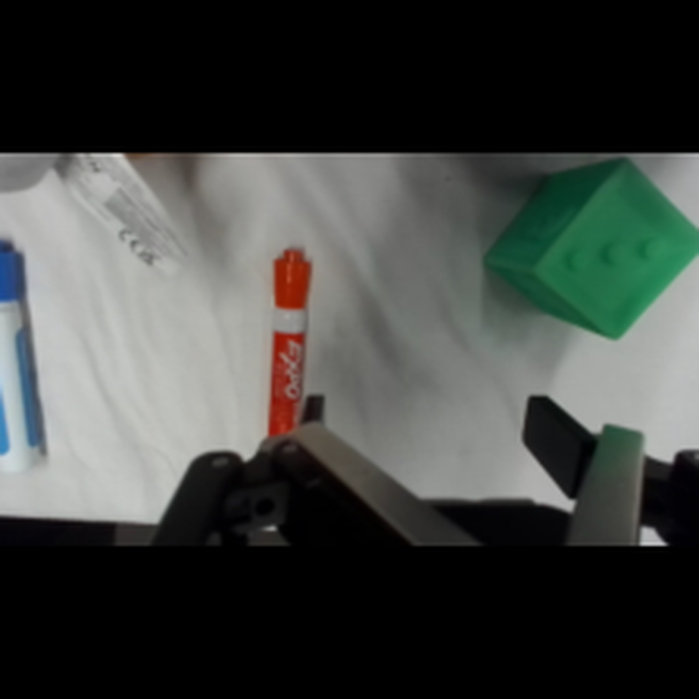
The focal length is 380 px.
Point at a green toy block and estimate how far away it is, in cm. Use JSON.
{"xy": [600, 241], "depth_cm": 15.5}
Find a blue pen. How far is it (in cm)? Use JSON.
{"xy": [14, 363], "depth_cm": 19.8}
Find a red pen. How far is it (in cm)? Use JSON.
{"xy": [288, 344], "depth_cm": 19.8}
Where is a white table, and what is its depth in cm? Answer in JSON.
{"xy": [422, 329], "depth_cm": 21.5}
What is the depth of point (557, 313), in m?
0.196
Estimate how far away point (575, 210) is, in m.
0.155
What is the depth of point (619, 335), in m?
0.169
